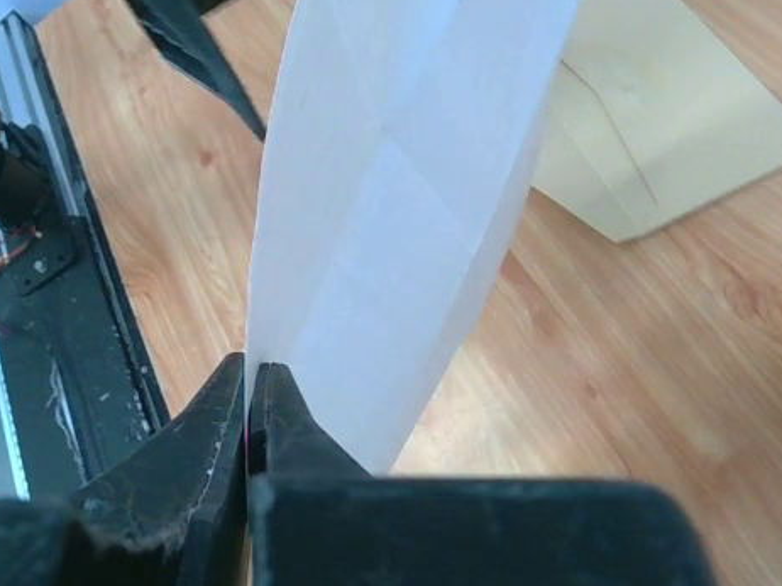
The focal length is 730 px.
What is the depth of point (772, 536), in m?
0.36
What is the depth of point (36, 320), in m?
0.65
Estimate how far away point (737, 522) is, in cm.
37.4
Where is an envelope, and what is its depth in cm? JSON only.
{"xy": [659, 126], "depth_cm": 47.1}
